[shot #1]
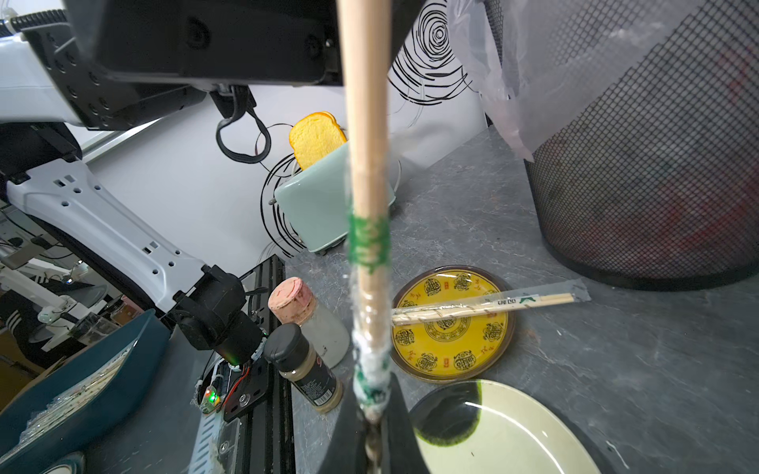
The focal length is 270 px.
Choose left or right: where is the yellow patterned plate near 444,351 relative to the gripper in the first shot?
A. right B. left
A.

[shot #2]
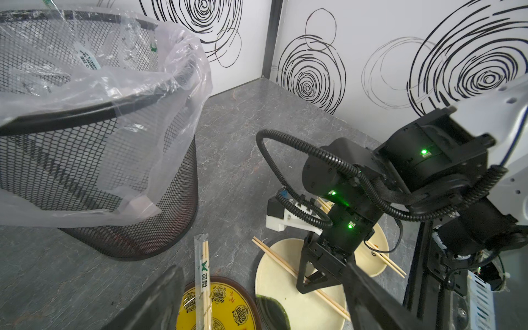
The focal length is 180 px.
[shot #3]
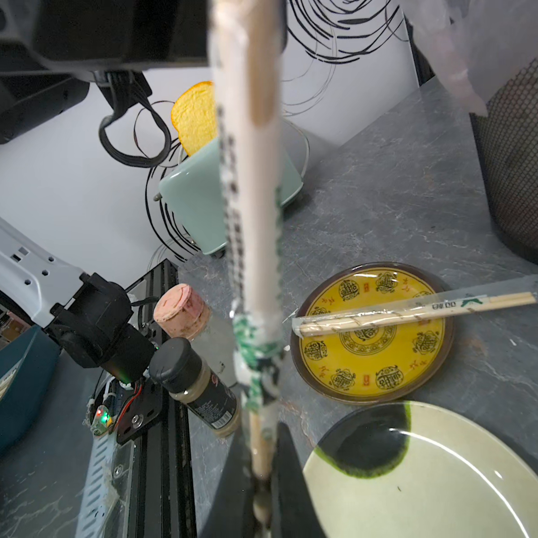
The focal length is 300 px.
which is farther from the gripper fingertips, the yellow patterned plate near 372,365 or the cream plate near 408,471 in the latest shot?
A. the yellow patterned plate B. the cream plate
A.

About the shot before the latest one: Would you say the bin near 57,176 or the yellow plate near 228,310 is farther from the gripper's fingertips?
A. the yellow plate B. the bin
A.

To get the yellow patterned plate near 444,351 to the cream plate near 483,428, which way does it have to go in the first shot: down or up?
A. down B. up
A.

